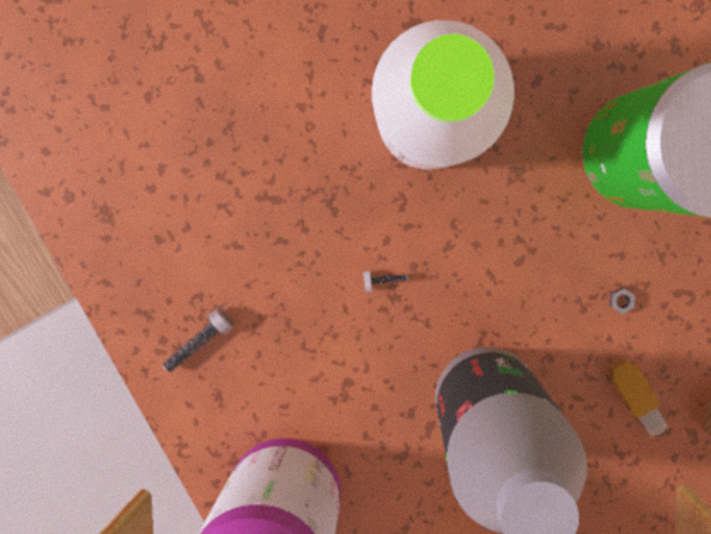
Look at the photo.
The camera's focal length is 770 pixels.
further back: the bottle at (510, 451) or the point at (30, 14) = the point at (30, 14)
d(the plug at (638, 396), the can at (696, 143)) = 179 mm
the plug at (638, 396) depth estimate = 443 mm
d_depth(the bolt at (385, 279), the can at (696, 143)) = 128 mm
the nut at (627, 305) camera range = 447 mm
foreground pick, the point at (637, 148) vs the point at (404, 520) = the point at (637, 148)
